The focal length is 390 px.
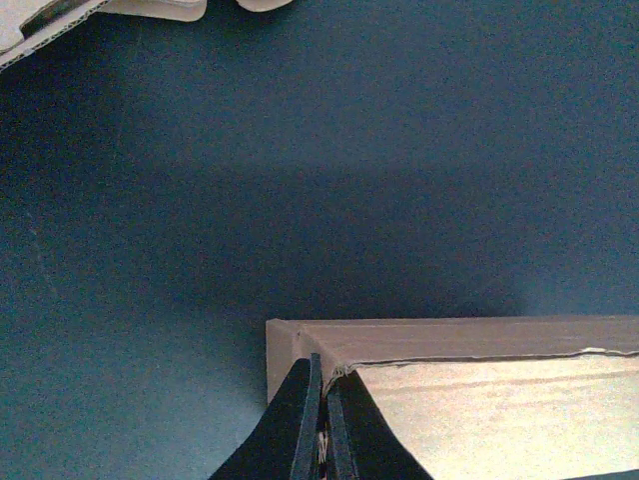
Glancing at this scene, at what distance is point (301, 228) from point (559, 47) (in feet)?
0.889

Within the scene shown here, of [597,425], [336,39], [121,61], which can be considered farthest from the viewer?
[336,39]

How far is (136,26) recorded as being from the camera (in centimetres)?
20.5

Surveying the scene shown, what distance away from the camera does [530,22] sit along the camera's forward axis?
1.005 feet

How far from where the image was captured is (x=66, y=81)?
0.623 feet

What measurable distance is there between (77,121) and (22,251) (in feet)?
0.218

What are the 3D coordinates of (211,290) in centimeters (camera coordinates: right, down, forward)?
(-5.5, 2.4, 19.8)

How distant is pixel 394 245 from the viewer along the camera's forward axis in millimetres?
237

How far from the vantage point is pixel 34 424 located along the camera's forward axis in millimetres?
166

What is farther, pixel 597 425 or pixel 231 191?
pixel 231 191

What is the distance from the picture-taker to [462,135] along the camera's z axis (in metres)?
0.266

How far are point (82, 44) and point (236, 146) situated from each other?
90mm

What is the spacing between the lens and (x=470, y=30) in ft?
0.931

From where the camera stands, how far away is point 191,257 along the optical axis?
197mm

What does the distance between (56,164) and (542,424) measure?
23.7cm

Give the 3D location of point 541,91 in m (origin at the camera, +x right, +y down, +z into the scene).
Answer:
(0.171, -0.117, 0.299)
